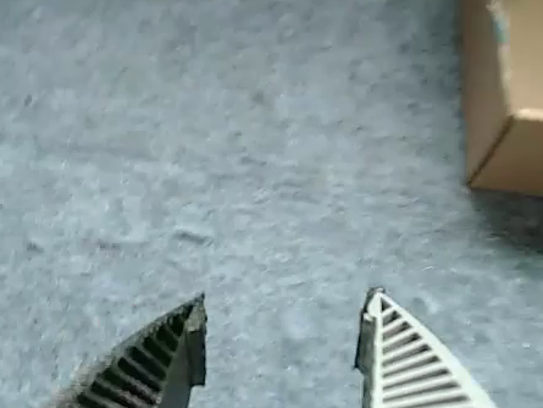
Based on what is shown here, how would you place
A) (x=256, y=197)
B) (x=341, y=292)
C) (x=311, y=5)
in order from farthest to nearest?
(x=311, y=5) → (x=256, y=197) → (x=341, y=292)

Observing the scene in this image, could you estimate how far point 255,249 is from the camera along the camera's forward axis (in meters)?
0.222

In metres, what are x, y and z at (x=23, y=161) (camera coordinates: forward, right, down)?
(0.242, -0.111, -0.019)

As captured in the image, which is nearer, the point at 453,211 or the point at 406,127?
the point at 453,211

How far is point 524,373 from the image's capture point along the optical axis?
0.654 ft

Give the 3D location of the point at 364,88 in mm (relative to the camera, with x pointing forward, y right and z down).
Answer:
(261, 43, -53)

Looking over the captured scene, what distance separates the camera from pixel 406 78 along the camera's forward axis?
0.866 feet

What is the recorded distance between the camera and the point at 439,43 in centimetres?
27.5

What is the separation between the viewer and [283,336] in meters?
0.205

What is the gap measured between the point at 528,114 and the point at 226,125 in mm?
122

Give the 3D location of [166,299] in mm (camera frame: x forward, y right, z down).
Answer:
(211, -41, 37)

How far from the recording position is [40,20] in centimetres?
28.4

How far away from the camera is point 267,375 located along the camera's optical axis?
0.649ft

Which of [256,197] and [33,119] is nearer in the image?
[256,197]

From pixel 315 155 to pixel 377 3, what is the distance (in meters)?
0.097

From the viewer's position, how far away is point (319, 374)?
0.650 ft

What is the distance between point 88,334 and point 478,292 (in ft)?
0.490

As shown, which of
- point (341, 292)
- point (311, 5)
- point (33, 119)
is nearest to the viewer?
point (341, 292)

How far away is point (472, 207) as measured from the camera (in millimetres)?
231

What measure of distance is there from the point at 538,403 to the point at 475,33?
14.8 centimetres

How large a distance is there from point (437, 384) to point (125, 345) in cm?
5.9

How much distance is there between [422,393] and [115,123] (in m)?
0.198

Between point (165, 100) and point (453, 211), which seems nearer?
point (453, 211)
